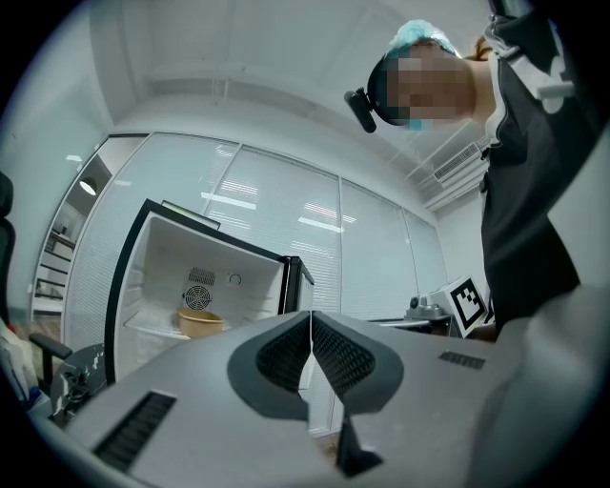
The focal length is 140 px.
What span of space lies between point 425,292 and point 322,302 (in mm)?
1479

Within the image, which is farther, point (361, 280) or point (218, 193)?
point (361, 280)

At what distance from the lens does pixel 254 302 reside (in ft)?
1.53

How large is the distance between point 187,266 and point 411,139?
303.1 centimetres

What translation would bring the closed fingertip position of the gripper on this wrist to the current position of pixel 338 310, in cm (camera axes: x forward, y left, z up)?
(88.5, -22.2, -44.1)

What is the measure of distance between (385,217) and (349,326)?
182.5 cm

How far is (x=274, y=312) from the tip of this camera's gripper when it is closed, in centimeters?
33.9

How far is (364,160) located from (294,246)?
1.80 metres

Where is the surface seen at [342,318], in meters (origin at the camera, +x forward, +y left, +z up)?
(0.097, -0.026, -0.056)

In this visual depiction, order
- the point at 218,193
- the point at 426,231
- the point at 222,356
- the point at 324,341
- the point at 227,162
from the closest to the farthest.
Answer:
1. the point at 222,356
2. the point at 324,341
3. the point at 218,193
4. the point at 227,162
5. the point at 426,231

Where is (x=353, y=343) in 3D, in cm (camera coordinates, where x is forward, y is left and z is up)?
(6.5, -2.4, -5.3)

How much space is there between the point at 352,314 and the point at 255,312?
835 mm

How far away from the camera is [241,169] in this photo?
1.12 meters

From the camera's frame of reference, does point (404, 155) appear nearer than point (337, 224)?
No

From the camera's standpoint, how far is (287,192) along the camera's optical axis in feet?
3.95

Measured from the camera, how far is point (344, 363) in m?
0.07

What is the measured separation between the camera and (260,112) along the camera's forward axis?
1.49 meters

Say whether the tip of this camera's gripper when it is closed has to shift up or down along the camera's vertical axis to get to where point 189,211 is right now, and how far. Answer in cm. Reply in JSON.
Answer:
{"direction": "up", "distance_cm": 13.7}

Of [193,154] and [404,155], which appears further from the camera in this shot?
[404,155]

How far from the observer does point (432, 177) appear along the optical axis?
2.14 meters

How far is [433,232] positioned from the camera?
2116 mm

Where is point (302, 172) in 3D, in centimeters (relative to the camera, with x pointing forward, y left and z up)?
(136.3, 5.1, 71.0)

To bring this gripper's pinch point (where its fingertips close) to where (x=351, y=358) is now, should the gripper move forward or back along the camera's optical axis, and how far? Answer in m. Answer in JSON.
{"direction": "back", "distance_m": 0.046}

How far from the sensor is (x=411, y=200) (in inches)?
82.05

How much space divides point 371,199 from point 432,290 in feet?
4.88

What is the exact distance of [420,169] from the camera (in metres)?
2.16

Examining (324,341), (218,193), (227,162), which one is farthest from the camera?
(227,162)
